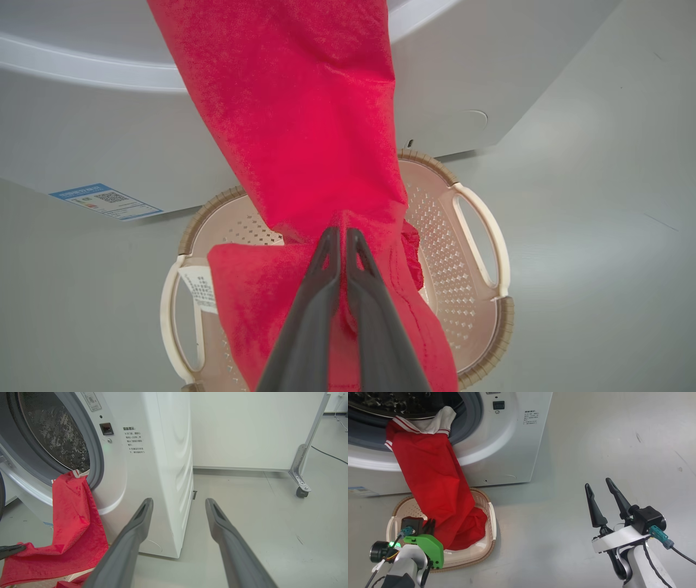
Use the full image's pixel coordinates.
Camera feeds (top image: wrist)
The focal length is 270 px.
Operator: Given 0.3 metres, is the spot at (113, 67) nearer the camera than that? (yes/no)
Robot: yes
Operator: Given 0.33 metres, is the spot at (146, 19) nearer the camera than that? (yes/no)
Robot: yes
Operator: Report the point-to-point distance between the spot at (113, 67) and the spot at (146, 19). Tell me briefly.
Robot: Around 0.05 metres, point to point.
